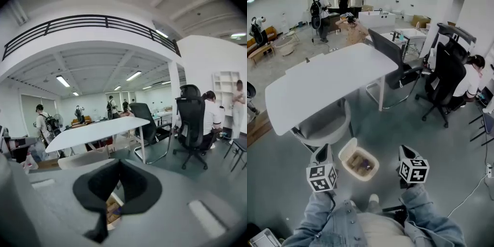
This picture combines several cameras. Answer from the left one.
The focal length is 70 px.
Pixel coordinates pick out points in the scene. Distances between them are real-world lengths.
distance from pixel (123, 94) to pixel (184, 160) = 5.08 meters
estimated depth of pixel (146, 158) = 1.24 meters
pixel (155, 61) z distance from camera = 2.33 meters
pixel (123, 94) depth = 5.12 meters
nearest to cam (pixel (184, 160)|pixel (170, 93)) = pixel (184, 160)
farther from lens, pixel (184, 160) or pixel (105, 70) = pixel (105, 70)
